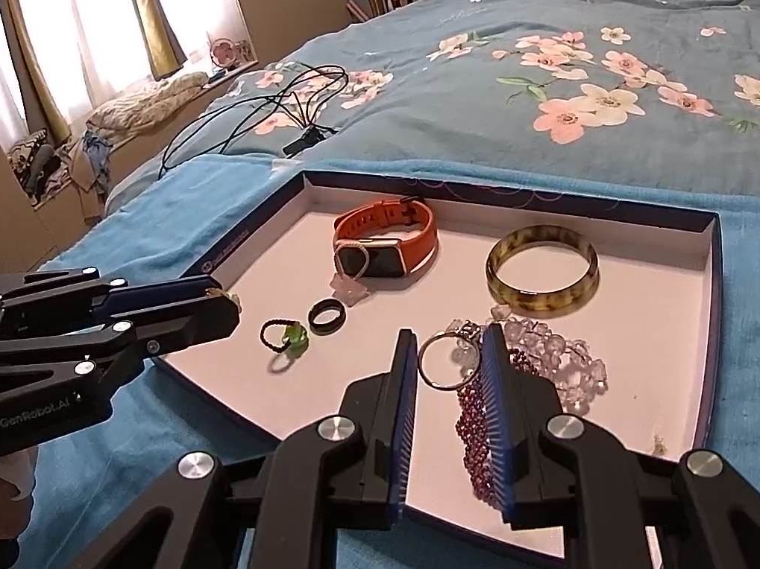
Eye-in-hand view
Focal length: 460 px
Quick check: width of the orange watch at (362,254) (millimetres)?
Just about 62 millimetres.
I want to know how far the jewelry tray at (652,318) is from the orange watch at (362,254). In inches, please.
About 6.5 inches.
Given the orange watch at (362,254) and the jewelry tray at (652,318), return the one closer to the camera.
Looks like the jewelry tray.
